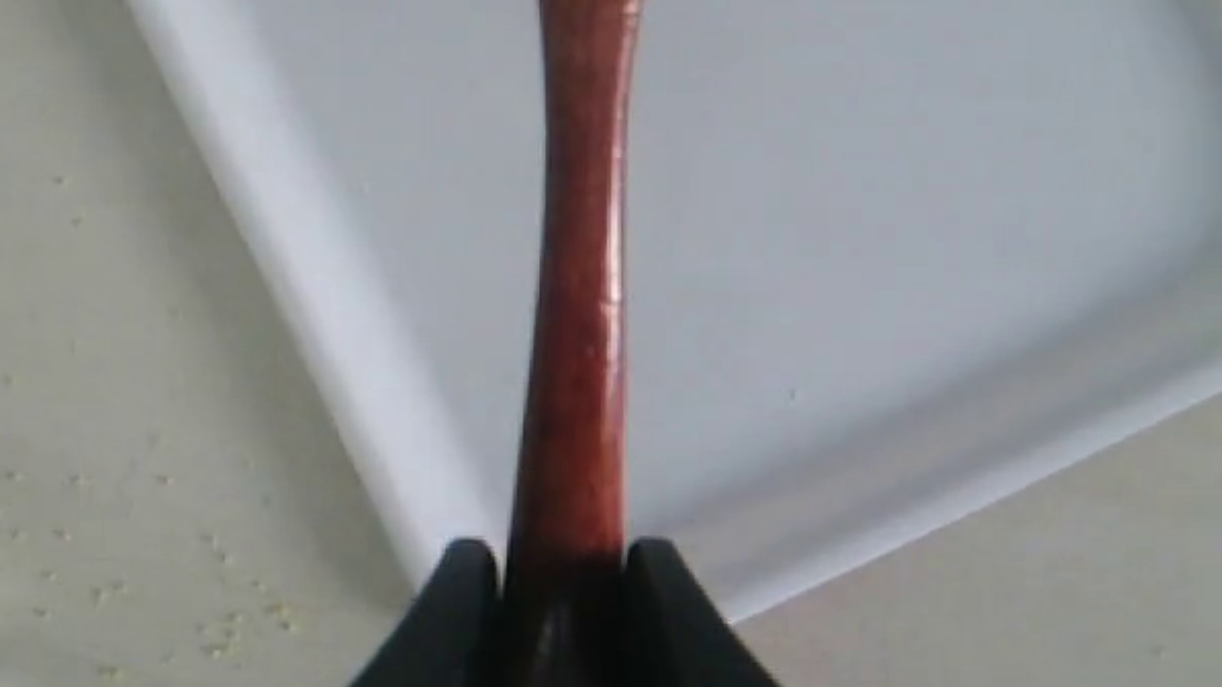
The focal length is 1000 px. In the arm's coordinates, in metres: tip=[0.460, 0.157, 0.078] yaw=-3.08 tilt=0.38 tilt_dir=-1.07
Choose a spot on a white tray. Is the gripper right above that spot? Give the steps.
White tray: at (924, 250)
Where the gripper would land: (559, 612)
Error right in the picture: about 0.056 m
Error up in the picture: about 0.051 m
Picture right, in the arm's axes = (cos(yaw), sin(yaw)) = (cos(-3.08), sin(-3.08)) = (-0.998, -0.062)
Picture up, in the arm's axes = (-sin(yaw), cos(yaw)) = (0.062, -0.998)
Move = error right * picture right + error up * picture up = 0.056 * (-0.998, -0.062) + 0.051 * (0.062, -0.998) = (-0.053, -0.054) m
Goal = tip + move = (0.460, 0.157) + (-0.053, -0.054) = (0.407, 0.103) m
Length of the move = sqrt((-0.053)^2 + (-0.054)^2) = 0.076 m
Lined up (within 0.02 m)? 0.076 >= 0.02, so no
